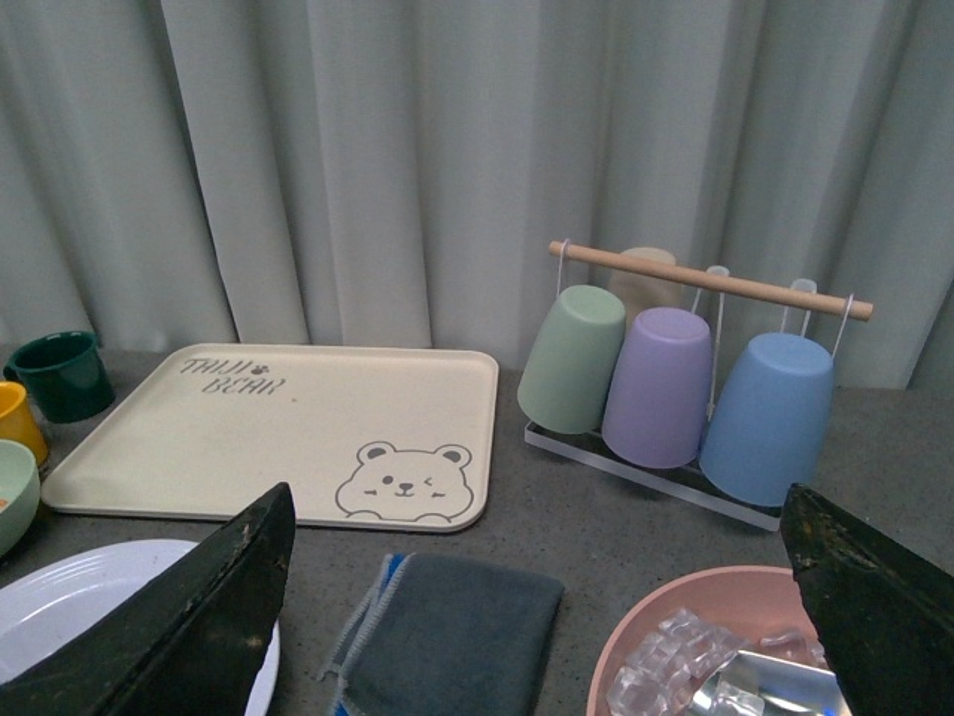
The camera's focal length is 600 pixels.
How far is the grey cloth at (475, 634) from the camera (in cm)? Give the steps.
Actual size ~ 13.5 cm
Edge pixels: (342, 634), (549, 634)
Size in pixels = 549 - 342 = 207 px
Depth = focal length * actual size / size in pixels = 600 * 13.5 / 207 = 39.1 cm
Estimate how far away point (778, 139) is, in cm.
56.6
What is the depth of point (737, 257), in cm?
63.9
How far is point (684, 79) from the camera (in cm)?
51.9
